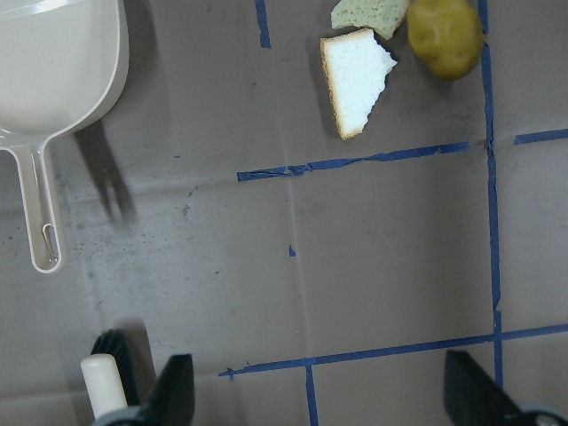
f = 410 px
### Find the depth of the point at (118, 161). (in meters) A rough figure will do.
I'd say 0.46 meters.

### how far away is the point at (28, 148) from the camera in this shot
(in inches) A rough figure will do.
About 16 inches from the camera.

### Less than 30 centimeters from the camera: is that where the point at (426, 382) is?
no

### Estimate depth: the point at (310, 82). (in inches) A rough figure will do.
The depth is 18 inches.

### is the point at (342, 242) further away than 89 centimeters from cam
no

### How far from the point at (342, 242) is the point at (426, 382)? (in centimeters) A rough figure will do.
It comes to 21 centimeters.

